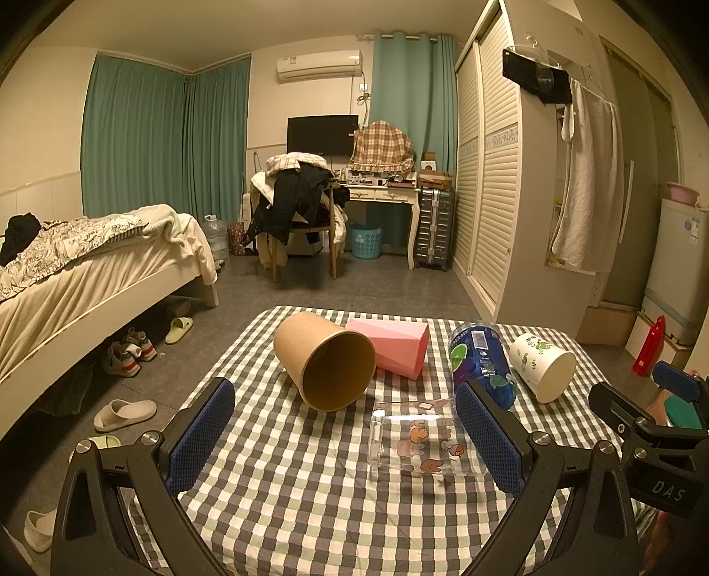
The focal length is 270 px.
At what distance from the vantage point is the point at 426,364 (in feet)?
1.111

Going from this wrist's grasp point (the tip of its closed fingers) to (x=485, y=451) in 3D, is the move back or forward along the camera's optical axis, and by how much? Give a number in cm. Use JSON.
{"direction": "back", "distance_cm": 5.4}

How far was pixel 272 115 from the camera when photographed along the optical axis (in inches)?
94.92

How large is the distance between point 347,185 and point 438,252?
3.224 ft

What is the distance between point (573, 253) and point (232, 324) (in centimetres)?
183.9

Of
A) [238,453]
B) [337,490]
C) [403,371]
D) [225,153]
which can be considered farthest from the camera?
[225,153]

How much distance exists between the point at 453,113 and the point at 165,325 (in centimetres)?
297.6

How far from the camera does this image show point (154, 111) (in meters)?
1.969

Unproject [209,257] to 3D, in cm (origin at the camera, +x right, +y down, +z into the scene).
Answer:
(-78.0, -26.8, 143.9)

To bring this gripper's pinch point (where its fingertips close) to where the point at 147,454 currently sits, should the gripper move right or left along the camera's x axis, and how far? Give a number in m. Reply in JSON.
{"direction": "left", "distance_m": 0.055}

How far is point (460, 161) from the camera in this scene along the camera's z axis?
214.7 cm

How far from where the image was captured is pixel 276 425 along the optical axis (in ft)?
0.801

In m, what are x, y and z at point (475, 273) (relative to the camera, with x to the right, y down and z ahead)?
(0.976, -0.224, 1.857)

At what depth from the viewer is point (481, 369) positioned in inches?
9.18

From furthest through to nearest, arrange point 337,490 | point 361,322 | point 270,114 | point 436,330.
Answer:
point 270,114, point 436,330, point 361,322, point 337,490

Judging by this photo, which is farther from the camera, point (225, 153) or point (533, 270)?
point (225, 153)

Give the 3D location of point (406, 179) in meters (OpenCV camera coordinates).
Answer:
(0.545, -1.080, 2.161)

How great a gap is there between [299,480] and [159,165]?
3.550 meters

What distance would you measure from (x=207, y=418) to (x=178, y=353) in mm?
1317

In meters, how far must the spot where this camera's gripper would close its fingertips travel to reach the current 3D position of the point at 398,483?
0.133

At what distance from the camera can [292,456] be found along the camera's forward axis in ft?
0.695

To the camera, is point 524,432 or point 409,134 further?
point 409,134

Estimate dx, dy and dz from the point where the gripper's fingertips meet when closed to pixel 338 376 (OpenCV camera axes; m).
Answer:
(-0.006, 0.048, 0.172)

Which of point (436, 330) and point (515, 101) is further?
point (515, 101)

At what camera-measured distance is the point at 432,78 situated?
1.918 m

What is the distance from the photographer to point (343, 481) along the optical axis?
18.9 cm

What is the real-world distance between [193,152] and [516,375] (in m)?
3.880
